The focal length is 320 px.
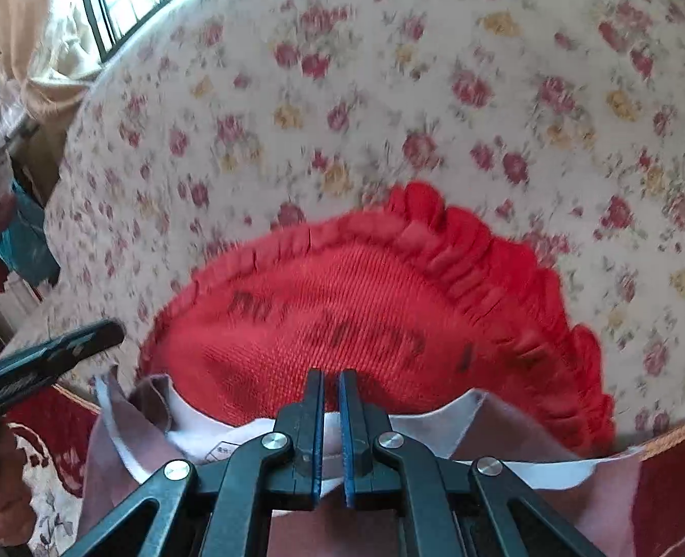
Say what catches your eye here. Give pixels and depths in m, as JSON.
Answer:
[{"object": "floral bedsheet", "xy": [376, 90], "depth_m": 0.194}, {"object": "red knitted garment", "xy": [366, 325], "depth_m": 0.137}]

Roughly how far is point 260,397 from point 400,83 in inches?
8.43

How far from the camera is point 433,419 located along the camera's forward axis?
11.6 cm

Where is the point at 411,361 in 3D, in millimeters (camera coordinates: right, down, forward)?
(29, 34, 127)

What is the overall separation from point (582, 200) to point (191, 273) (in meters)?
0.341

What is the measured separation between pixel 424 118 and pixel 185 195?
225 millimetres

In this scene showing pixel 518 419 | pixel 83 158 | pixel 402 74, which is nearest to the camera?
pixel 518 419

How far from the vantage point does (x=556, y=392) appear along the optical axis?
118 mm

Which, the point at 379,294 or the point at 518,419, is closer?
the point at 518,419

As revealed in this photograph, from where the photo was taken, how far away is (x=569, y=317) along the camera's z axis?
0.163m

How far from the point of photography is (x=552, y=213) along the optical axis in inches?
7.07

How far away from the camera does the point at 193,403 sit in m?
0.158

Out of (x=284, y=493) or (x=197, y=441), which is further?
(x=197, y=441)

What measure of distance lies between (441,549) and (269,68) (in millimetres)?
291

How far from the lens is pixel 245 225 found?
0.257 metres

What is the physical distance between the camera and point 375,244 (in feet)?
0.518

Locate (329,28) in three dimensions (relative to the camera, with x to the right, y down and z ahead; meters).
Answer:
(-0.007, -0.193, 0.186)

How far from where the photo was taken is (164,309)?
0.691 ft
